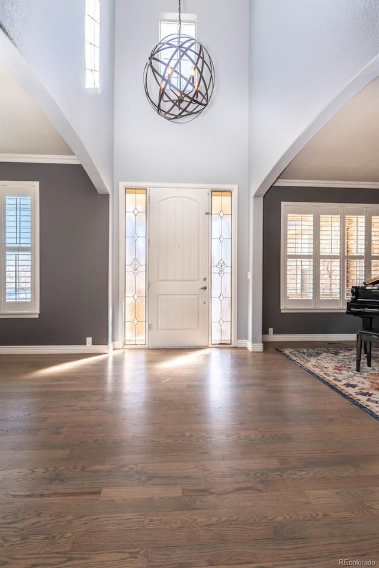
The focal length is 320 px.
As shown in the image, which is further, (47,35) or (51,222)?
(51,222)

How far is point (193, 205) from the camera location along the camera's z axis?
17.0 ft

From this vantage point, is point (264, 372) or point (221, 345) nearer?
point (264, 372)

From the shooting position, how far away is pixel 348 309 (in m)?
4.49

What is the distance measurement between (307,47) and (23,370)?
4603 millimetres

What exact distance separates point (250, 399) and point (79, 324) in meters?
2.93

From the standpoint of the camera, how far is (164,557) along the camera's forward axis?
1.37 m

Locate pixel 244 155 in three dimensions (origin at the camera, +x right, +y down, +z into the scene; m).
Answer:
(0.89, -2.08, 5.19)

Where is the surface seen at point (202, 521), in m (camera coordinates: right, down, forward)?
(0.06, 1.16, 1.57)

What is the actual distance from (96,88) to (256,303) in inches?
143

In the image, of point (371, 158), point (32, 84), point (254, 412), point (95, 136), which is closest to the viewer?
point (32, 84)

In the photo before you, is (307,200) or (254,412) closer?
(254,412)

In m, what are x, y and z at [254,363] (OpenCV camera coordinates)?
(0.88, 1.08, 4.36)

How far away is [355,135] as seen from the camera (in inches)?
152

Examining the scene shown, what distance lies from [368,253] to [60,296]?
17.6ft

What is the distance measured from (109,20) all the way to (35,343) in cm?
484

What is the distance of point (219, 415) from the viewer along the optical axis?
2.75 m

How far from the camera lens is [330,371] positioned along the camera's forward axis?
396 cm

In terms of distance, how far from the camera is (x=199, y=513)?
162 centimetres

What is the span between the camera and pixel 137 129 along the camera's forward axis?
16.6 ft

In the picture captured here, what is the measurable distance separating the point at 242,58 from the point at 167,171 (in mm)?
2191

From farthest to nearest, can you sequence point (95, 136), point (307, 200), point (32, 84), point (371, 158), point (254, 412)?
point (307, 200) > point (371, 158) > point (95, 136) > point (254, 412) > point (32, 84)

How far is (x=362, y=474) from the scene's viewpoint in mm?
1948
